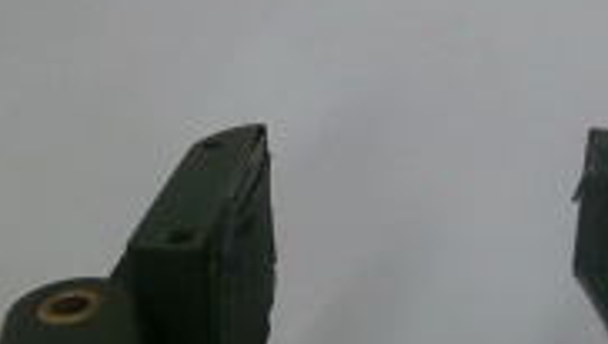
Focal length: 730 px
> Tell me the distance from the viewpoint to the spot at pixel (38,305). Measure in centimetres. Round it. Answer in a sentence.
The spot at pixel (38,305) sits 8 centimetres from the camera.
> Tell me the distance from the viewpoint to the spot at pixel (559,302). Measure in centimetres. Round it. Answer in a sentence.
The spot at pixel (559,302) sits 16 centimetres from the camera.
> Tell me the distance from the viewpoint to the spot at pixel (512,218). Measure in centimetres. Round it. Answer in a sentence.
The spot at pixel (512,218) sits 17 centimetres from the camera.
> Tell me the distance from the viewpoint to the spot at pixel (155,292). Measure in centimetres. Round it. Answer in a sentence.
The spot at pixel (155,292) sits 8 centimetres from the camera.
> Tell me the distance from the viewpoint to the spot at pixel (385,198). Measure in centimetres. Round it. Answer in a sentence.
The spot at pixel (385,198) sits 17 centimetres from the camera.
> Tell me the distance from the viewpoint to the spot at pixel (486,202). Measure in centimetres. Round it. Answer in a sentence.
The spot at pixel (486,202) sits 17 centimetres from the camera.
